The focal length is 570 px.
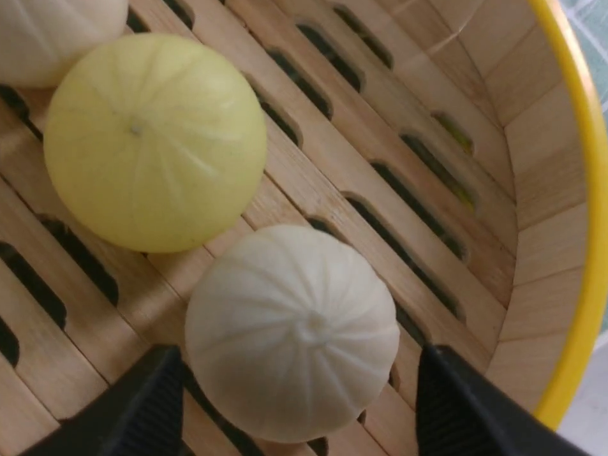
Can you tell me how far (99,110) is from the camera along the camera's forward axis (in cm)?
13.2

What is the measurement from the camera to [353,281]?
137 mm

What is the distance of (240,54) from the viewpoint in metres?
0.183

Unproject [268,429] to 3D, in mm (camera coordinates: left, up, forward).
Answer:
(8, -47, 133)

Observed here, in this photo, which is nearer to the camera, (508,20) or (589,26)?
(508,20)

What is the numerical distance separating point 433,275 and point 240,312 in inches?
2.90

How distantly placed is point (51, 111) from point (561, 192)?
0.443 ft

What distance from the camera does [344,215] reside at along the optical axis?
17.6cm

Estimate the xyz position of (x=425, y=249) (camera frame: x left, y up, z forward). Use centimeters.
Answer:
(-3.7, -0.7, 17.9)

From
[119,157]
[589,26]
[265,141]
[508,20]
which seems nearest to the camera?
[119,157]

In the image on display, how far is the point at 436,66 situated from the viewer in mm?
197

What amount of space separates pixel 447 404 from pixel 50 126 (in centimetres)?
10.9

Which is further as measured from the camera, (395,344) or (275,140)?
(275,140)

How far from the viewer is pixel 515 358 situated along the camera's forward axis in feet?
0.519

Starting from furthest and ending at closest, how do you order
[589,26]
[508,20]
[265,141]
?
[589,26], [508,20], [265,141]

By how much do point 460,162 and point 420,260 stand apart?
0.036 metres

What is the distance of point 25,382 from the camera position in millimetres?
143

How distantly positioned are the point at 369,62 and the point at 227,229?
0.261 feet

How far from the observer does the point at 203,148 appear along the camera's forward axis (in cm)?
13.7

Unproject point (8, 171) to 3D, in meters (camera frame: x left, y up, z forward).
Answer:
(0.082, 0.016, 0.157)

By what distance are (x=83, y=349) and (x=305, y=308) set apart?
0.063m

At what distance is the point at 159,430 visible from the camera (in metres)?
0.098

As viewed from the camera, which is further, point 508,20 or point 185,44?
point 508,20
